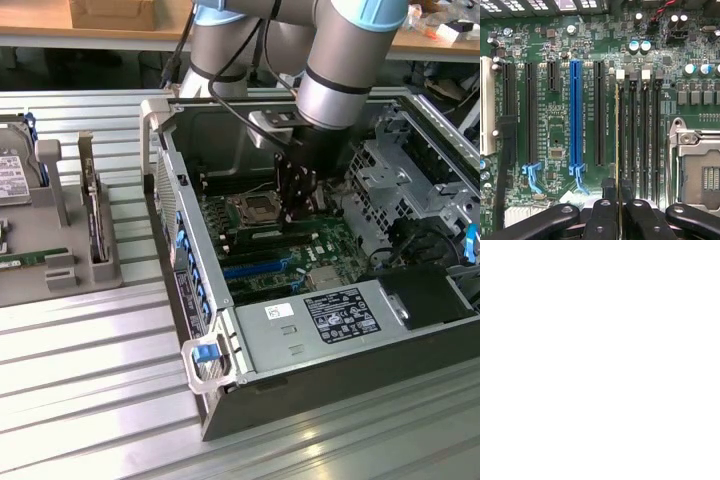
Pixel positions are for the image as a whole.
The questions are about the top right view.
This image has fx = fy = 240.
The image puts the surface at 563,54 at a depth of 0.204 m.
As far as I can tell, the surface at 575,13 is 0.205 m from the camera.
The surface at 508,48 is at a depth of 0.213 m.
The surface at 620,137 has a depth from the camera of 0.204 m.
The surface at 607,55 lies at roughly 0.204 m from the camera.
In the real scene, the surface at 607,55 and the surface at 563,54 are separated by 0.038 m, point to point.
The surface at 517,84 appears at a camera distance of 0.214 m.
